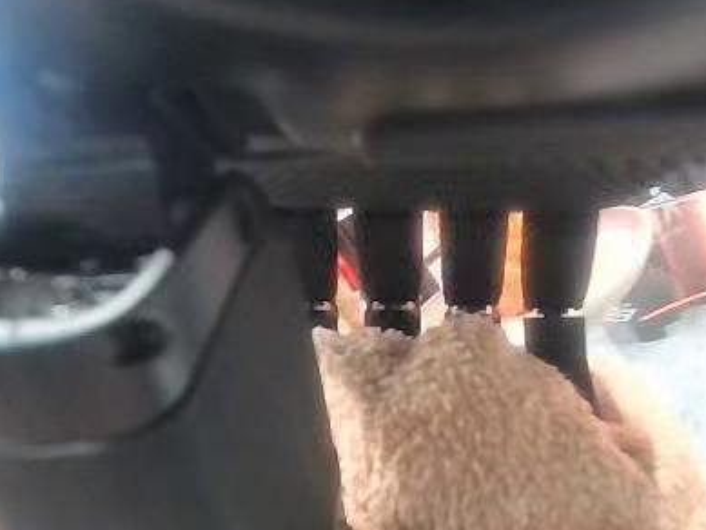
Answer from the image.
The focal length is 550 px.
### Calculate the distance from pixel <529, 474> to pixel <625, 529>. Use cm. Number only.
1.5

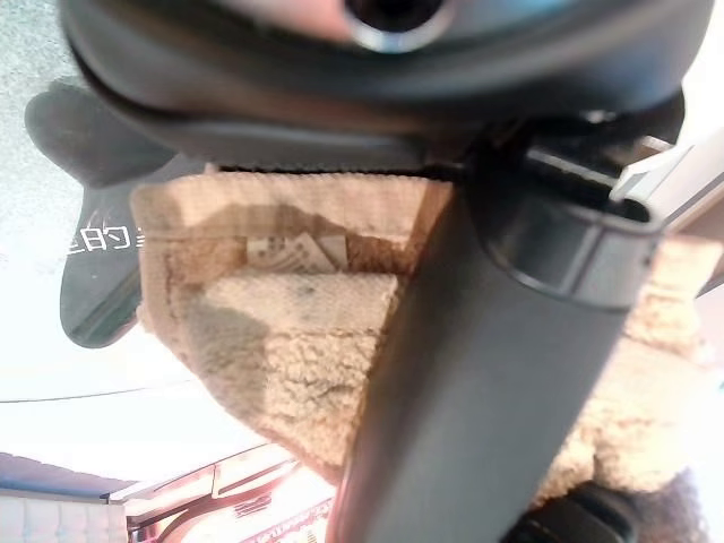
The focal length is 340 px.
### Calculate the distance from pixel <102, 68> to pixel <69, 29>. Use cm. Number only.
0.6

